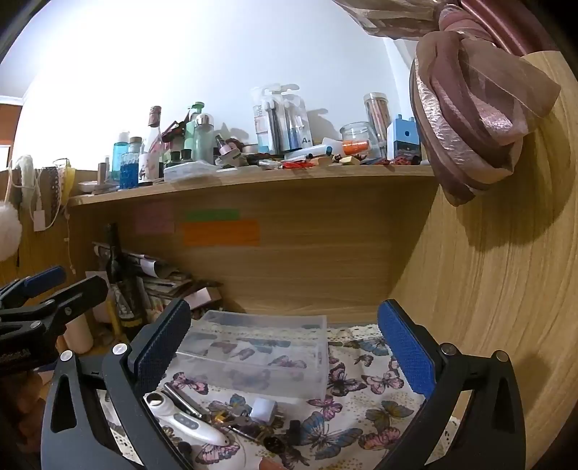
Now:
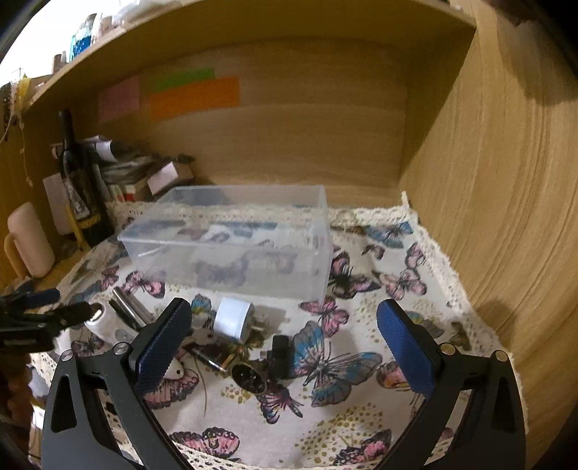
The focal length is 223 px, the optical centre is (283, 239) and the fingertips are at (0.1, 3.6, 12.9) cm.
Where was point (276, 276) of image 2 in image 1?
[291, 383]
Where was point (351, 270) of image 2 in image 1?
[345, 376]
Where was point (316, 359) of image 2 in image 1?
[319, 434]
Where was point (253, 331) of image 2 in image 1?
[276, 417]
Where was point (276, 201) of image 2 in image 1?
[289, 325]
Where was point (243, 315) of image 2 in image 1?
[270, 408]
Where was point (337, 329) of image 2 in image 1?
[333, 415]
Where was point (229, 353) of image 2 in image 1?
[261, 431]
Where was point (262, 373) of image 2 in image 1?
[283, 440]
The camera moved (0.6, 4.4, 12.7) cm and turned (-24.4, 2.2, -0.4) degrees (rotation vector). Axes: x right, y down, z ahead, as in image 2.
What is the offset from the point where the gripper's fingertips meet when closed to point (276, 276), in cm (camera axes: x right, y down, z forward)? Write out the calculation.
Match in image 1: (291, 383)
Lens distortion: too large to triangulate
Depth by eye ≈ 22.5 cm
Right of the camera = (x − centre x) × depth / focal length = (276 − 283) × 22.5 / 223 = -0.7 cm
Down from the camera = (y − centre y) × depth / focal length = (276 − 239) × 22.5 / 223 = 3.7 cm
Offset = (right, down, depth) − fingertips = (-0.7, 3.7, 22.5) − (0.1, 3.6, 12.9) = (-0.8, 0.1, 9.6) cm
If I closed now, would that point be between the fingertips? no
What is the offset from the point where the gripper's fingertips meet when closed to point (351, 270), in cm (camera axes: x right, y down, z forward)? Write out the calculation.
Match in image 1: (345, 376)
Lens distortion: too large to triangulate
Depth by eye ≈ 27.9 cm
Right of the camera ≈ 8.9 cm
Down from the camera ≈ 4.0 cm
Offset = (right, down, depth) − fingertips = (8.9, 4.0, 27.9) − (0.1, 3.6, 12.9) = (8.8, 0.4, 15.0) cm
If I closed now, would that point be between the fingertips? no
